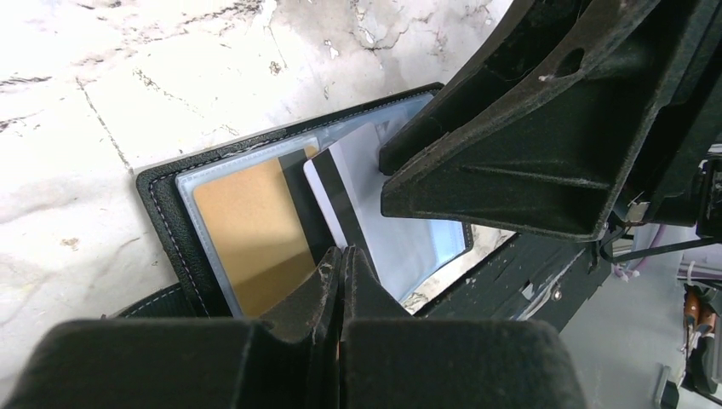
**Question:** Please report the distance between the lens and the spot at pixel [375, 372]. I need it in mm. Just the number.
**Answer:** 31

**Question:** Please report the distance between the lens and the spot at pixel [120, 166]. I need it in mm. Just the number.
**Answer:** 119

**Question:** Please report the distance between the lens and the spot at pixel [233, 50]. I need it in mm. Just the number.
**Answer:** 138

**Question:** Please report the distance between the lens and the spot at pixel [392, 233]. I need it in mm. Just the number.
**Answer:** 183

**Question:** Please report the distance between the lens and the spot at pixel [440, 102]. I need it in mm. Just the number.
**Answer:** 156

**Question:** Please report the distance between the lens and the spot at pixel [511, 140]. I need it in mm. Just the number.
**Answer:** 127

